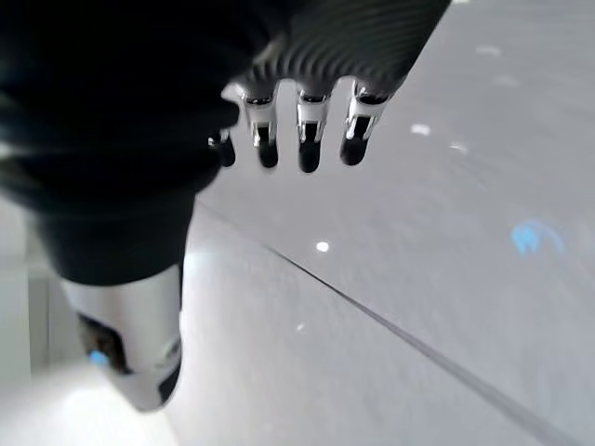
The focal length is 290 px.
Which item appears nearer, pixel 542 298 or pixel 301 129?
pixel 301 129

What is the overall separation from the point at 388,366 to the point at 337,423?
18.3cm

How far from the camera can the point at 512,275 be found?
0.428 meters

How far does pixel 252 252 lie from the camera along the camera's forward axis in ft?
2.674

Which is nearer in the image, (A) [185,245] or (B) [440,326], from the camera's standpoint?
(A) [185,245]

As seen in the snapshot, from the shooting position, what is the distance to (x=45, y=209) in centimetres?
5.2

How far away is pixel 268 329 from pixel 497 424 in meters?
0.492

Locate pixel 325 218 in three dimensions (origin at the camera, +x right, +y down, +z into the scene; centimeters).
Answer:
(9.6, -4.1, 66.0)

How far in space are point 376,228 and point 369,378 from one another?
29.5 centimetres

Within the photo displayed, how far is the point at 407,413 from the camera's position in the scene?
0.519 meters

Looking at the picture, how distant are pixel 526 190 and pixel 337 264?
1.116ft

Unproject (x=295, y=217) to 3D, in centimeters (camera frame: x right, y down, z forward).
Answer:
(2.9, -4.7, 72.1)

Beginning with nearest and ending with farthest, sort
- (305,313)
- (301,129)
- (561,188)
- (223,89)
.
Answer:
(223,89)
(301,129)
(561,188)
(305,313)

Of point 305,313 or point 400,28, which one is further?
point 305,313

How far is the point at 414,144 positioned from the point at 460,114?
81mm

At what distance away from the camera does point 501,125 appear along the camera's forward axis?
17.76 inches

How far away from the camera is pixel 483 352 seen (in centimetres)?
44.8

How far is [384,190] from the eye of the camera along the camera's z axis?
0.570m

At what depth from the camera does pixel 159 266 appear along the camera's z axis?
0.230 feet

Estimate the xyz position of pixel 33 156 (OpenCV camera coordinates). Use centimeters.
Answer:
(-4.3, -1.4, 5.0)

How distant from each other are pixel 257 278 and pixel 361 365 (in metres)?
0.344

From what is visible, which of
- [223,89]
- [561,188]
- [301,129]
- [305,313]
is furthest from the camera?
[305,313]

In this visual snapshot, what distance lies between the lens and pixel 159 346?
87mm
